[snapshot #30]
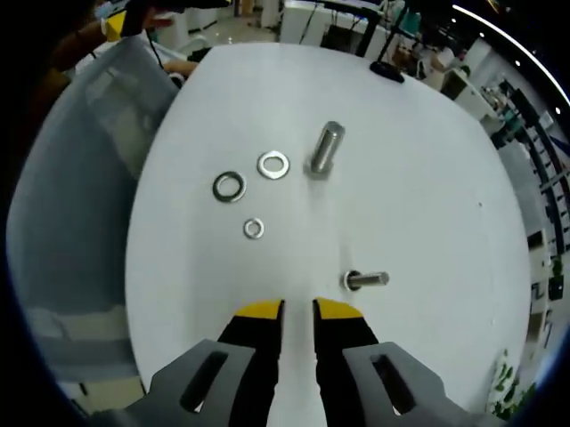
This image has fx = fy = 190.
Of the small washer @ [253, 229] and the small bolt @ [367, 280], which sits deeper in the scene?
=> small washer
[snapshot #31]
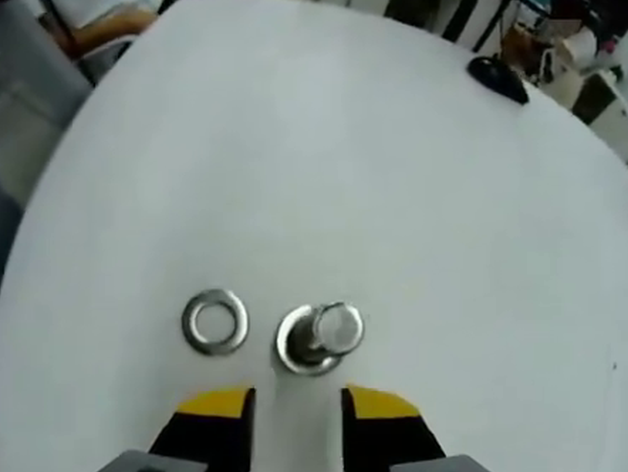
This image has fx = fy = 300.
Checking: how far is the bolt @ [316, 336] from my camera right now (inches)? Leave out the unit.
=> 3.7
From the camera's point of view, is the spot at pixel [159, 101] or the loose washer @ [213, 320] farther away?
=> spot at pixel [159, 101]
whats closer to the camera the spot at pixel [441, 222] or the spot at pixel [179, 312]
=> spot at pixel [179, 312]
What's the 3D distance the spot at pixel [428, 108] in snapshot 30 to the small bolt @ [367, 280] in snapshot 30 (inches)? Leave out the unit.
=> 20.1
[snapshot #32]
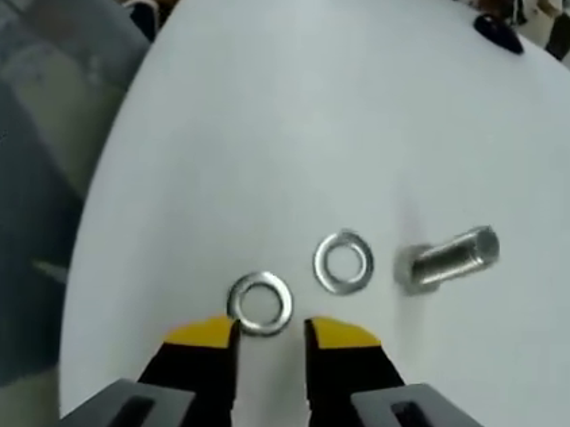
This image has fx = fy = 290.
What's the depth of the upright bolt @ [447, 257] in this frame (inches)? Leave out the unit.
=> 4.7
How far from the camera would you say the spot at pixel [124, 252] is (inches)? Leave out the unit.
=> 5.8
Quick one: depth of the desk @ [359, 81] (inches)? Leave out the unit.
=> 8.4
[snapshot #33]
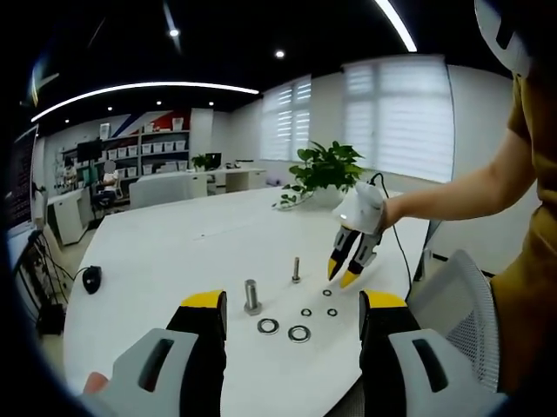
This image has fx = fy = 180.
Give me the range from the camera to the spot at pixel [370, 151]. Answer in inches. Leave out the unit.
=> 93.4
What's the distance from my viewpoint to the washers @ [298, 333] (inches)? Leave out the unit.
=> 9.9
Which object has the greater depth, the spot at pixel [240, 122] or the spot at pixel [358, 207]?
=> spot at pixel [240, 122]
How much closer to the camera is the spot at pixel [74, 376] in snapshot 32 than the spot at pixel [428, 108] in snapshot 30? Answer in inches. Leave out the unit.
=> 8.9
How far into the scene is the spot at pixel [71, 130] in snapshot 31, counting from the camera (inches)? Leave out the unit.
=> 7.2
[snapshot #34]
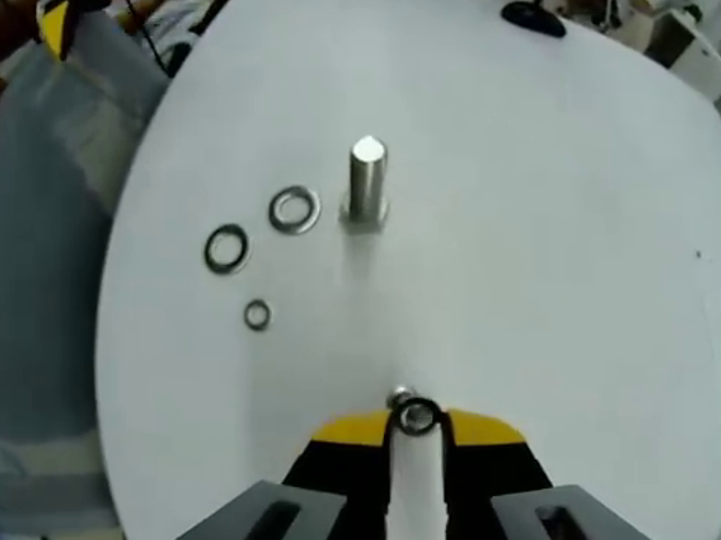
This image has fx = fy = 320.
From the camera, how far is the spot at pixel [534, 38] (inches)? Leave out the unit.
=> 12.5
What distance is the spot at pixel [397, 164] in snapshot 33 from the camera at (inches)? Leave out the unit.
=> 83.1
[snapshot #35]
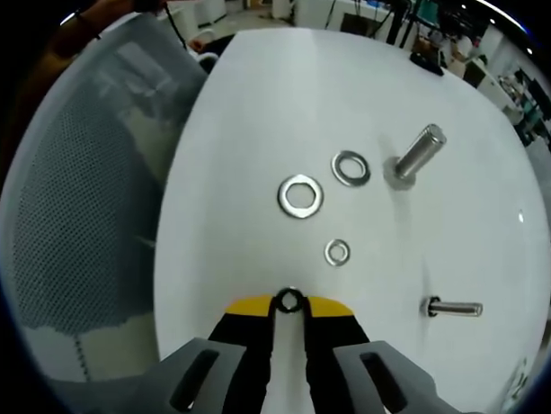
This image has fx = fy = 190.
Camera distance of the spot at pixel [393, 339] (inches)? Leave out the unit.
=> 3.9
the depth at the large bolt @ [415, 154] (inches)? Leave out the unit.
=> 4.4
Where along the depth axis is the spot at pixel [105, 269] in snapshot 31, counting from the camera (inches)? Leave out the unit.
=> 5.7
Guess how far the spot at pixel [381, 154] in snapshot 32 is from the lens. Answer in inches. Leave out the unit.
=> 7.4
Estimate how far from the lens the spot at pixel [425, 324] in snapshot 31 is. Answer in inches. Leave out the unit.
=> 6.7
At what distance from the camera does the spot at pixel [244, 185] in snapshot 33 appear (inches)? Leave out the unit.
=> 119.0
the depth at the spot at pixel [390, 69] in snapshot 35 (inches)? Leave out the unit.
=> 9.1
